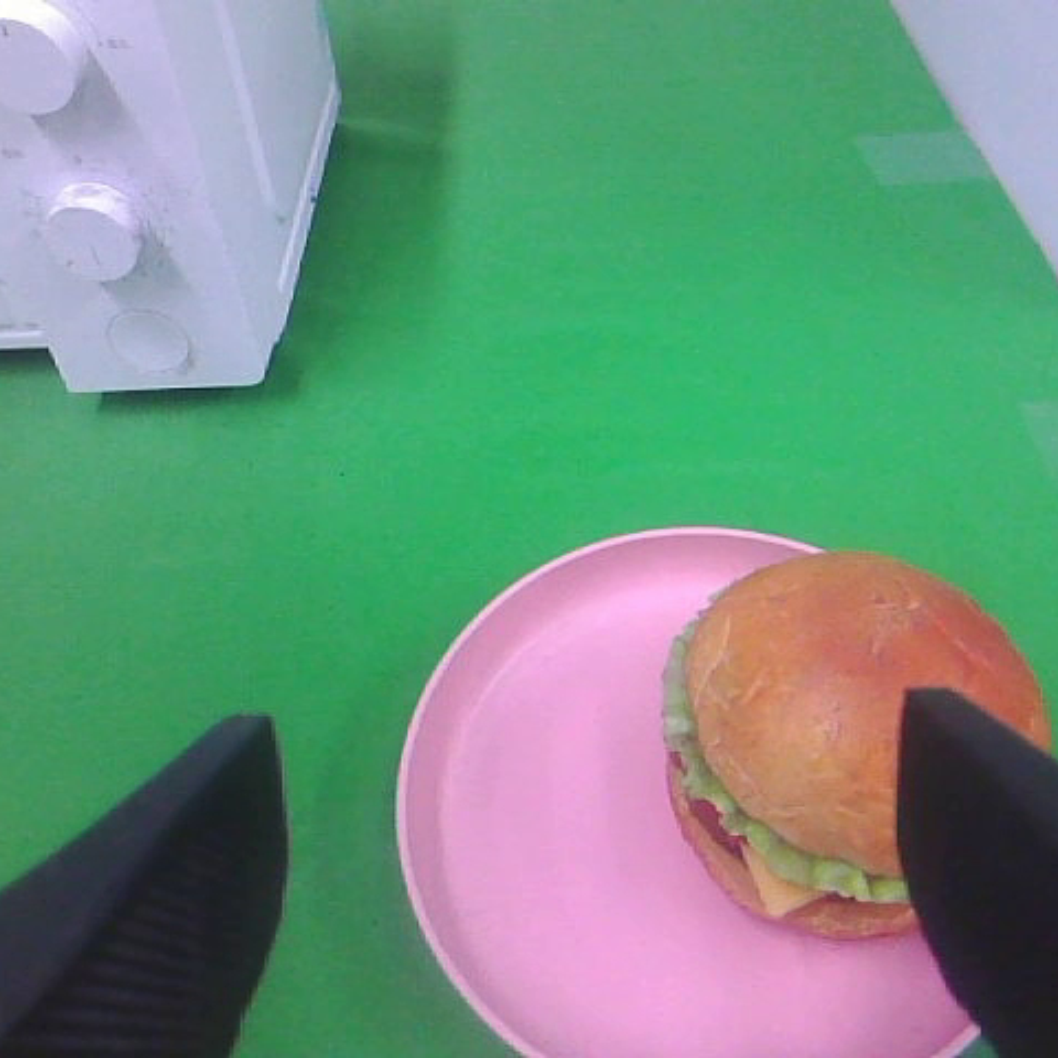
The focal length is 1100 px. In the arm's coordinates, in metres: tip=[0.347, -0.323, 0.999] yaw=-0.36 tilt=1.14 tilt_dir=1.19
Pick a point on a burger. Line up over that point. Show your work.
Burger: at (851, 739)
Where the gripper would land: below the picture
Offset right in the picture ≈ 0.085 m
Offset up in the picture ≈ 0.100 m
Picture right, in the arm's axes = (cos(yaw), sin(yaw)) = (cos(-0.36), sin(-0.36)) = (0.936, -0.352)
Picture up, in the arm's axes = (-sin(yaw), cos(yaw)) = (0.352, 0.936)
Move = offset right × picture right + offset up × picture up = 0.085 × (0.936, -0.352) + 0.100 × (0.352, 0.936) = (0.115, 0.064) m
Goal = tip + move = (0.347, -0.323) + (0.115, 0.064) = (0.462, -0.259) m
Length of the move = √(0.115² + 0.064²) = 0.132 m
Already lined up (within 0.02 m)? 0.132 ≥ 0.02, so no
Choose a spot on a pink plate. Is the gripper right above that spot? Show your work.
Pink plate: at (534, 838)
Where the gripper would land: below the picture
Offset right in the picture ≈ 0.002 m
Offset up in the picture ≈ 0.120 m
Picture right, in the arm's axes = (cos(yaw), sin(yaw)) = (cos(-0.36), sin(-0.36)) = (0.936, -0.352)
Picture up, in the arm's axes = (-sin(yaw), cos(yaw)) = (0.352, 0.936)
Move = offset right × picture right + offset up × picture up = 0.002 × (0.936, -0.352) + 0.120 × (0.352, 0.936) = (0.044, 0.112) m
Goal = tip + move = (0.347, -0.323) + (0.044, 0.112) = (0.391, -0.211) m
Length of the move = √(0.044² + 0.112²) = 0.120 m
Lined up (within 0.02 m)? 0.120 ≥ 0.02, so no
